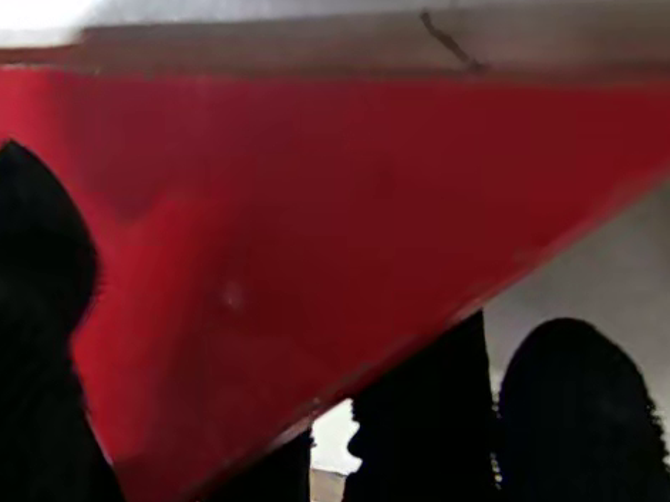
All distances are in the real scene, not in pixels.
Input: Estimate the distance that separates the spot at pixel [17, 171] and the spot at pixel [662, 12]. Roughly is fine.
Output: 7 centimetres
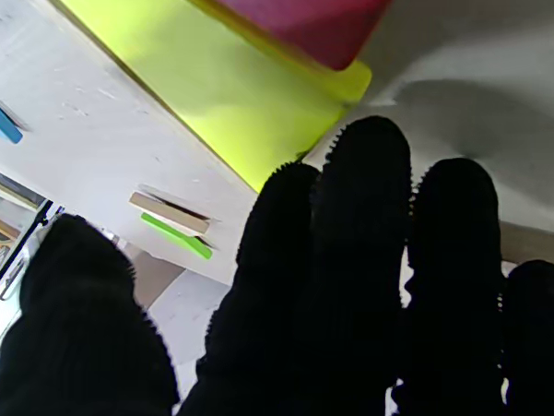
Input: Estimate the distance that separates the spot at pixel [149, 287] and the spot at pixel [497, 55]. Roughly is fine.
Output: 91 centimetres
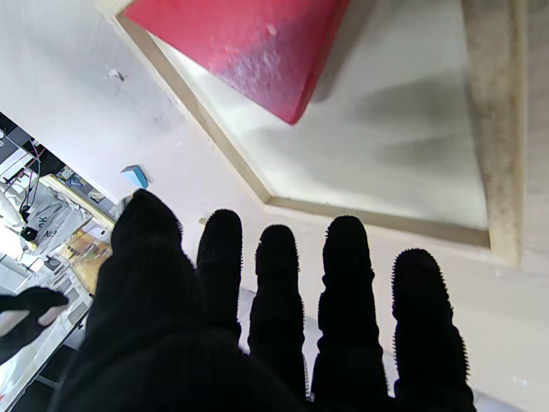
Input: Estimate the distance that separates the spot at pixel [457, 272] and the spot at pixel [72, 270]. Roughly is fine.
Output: 292 centimetres
